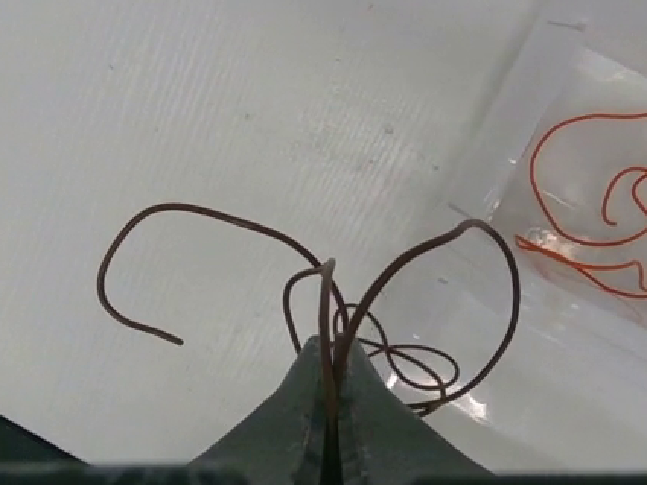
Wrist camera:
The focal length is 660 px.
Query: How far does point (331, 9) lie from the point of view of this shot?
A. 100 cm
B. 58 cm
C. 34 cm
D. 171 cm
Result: C
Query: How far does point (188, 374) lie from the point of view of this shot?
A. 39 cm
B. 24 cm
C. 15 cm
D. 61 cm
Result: A
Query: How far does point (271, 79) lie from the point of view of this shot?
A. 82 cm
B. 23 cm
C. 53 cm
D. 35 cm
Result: D
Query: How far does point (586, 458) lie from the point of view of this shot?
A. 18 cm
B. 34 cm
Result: B
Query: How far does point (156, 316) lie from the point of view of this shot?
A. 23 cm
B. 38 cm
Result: B
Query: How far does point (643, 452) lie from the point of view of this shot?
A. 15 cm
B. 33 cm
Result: B
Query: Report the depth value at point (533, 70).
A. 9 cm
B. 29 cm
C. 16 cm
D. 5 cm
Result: B
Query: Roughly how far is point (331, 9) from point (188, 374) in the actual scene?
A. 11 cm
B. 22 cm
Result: B
